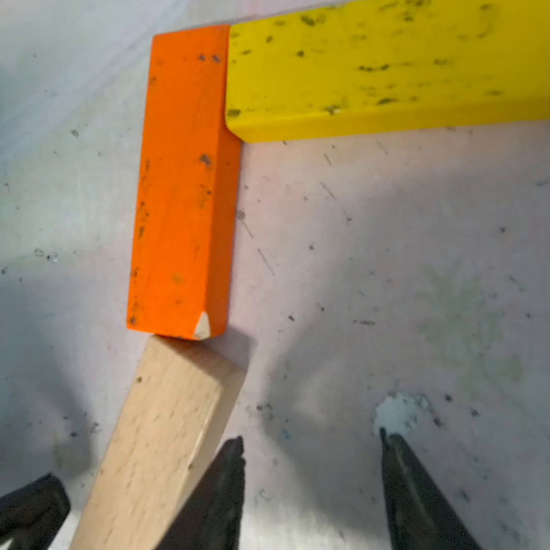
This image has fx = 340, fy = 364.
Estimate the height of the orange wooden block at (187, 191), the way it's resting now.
approx. 1.6cm

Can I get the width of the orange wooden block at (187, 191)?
approx. 3.0cm

